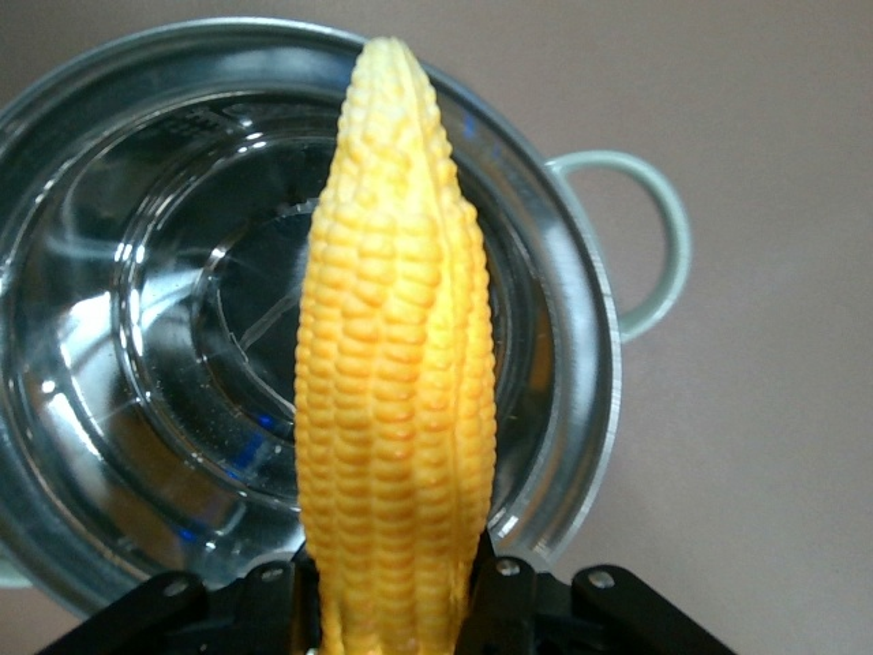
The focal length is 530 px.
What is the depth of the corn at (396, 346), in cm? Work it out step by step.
Actual span ≈ 4.5 cm
Edge pixels: (298, 346), (491, 346)
Span in pixels = 491 - 298 = 193 px
Distance from the camera = focal length · actual span / span in pixels = 530 · 4.5 / 193 = 12.4 cm
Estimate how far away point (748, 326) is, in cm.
31.6
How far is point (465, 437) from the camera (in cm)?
12.1
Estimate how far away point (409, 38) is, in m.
0.28
